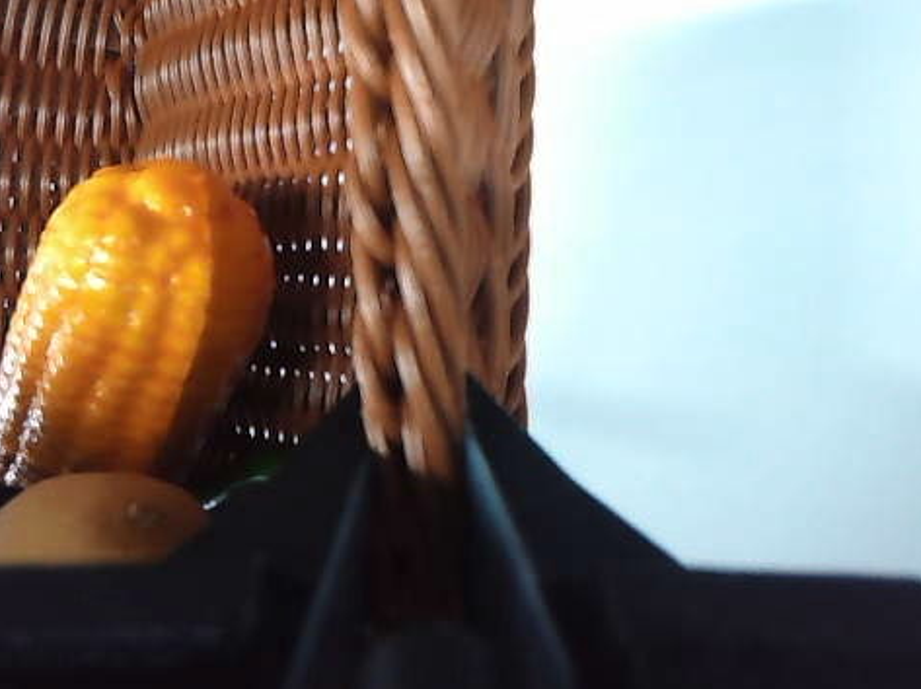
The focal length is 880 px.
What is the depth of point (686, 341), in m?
0.328
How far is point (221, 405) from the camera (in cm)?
19.3
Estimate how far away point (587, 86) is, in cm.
41.5
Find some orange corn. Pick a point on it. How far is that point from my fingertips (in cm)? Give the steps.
Where the fingertips would meet: pixel (423, 439), depth ~ 12.3 cm
Orange corn: pixel (139, 318), depth ~ 17.5 cm
Ahead = object depth - fingertip depth = 17.5 - 12.3 = 5.2 cm
Right of the fingertips ~ -5.6 cm
Down from the fingertips ~ -1.2 cm
Straight-line distance = sqrt(ahead**2 + right**2 + down**2) = sqrt(5.2**2 + (-5.6)**2 + (-1.2)**2) = 7.7 cm
